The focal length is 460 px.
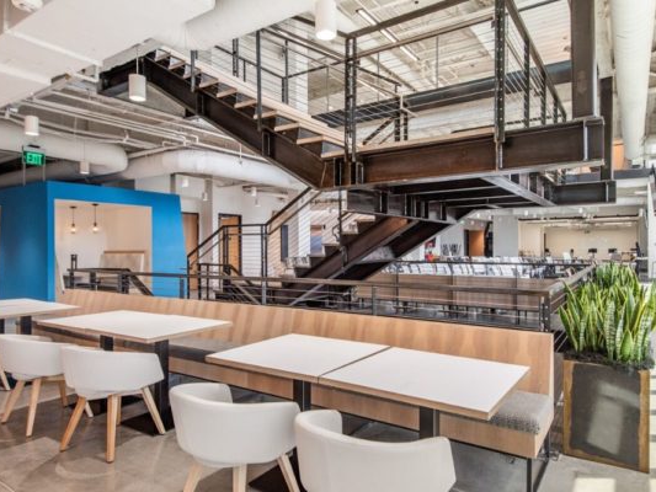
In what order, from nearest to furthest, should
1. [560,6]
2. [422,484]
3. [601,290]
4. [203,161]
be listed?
1. [422,484]
2. [601,290]
3. [560,6]
4. [203,161]

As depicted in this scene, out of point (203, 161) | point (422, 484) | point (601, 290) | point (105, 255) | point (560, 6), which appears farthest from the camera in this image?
point (105, 255)

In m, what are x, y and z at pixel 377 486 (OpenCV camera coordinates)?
(0.18, 0.87, 1.66)

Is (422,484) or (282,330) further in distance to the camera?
(282,330)

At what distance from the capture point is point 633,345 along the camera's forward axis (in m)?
3.00

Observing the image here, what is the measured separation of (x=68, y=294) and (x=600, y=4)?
7.63 m

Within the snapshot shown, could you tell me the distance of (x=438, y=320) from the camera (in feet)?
11.4

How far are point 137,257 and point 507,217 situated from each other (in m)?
16.1

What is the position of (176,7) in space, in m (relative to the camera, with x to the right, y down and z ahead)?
(-0.98, -1.55, 2.96)

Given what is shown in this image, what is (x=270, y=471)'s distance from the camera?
2861mm

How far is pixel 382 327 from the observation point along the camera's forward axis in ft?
11.8

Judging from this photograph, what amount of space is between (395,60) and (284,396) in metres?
6.09

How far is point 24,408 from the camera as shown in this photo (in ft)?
13.0

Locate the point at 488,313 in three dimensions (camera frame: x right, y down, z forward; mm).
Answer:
(2729, 1146, 7929)

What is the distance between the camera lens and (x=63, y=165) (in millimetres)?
9577

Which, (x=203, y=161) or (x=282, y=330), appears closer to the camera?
(x=282, y=330)

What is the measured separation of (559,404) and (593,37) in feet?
9.80

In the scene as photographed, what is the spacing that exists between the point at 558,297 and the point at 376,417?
6.44ft

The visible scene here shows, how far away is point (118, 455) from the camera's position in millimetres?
3095

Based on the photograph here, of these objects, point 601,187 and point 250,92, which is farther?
point 601,187

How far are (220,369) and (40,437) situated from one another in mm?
1459

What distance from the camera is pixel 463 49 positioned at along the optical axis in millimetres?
7445

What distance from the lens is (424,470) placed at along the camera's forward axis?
5.53 ft
